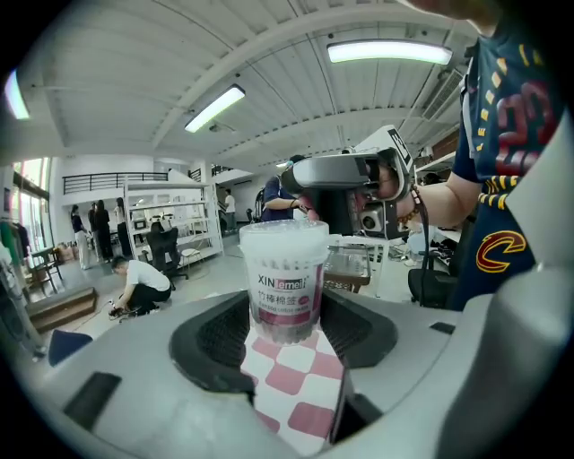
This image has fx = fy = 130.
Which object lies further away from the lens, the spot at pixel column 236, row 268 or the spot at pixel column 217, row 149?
the spot at pixel column 217, row 149
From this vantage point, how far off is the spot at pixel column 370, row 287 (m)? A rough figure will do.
1.7 metres
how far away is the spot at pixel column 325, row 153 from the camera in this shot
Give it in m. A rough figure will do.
4.4 metres
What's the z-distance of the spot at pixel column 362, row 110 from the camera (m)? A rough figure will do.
1.9 metres
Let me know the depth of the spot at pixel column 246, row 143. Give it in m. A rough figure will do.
3.2 metres
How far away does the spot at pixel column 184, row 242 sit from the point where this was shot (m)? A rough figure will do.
2.4 metres
